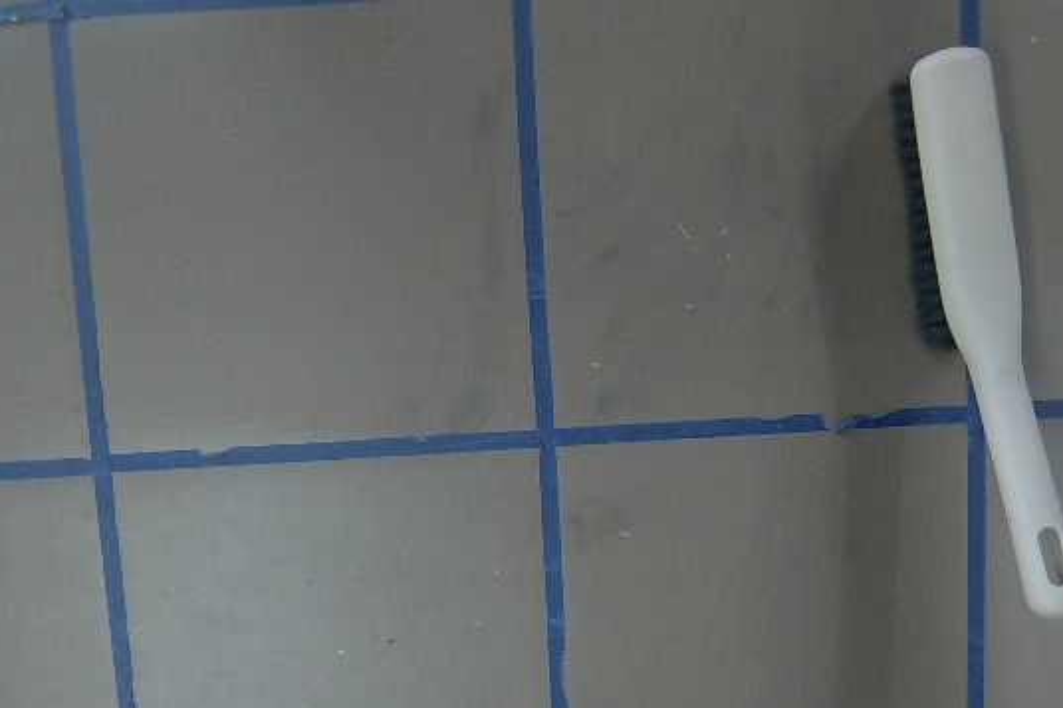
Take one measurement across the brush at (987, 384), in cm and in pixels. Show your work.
True size ≈ 26.1 cm
Edges: (931, 56), (1024, 594)
Size in pixels = √((1024 − 931)² + (594 − 56)²) = 546 px
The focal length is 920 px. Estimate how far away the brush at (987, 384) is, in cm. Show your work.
Depth = focal length × true size ÷ size in pixels = 920 × 26.1 ÷ 546 = 44.0 cm
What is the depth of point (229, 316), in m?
0.495
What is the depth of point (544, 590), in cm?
51.8
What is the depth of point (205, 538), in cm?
51.0
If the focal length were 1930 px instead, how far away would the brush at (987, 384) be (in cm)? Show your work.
Depth = focal length × true size ÷ size in pixels = 1930 × 26.1 ÷ 546 = 92.3 cm
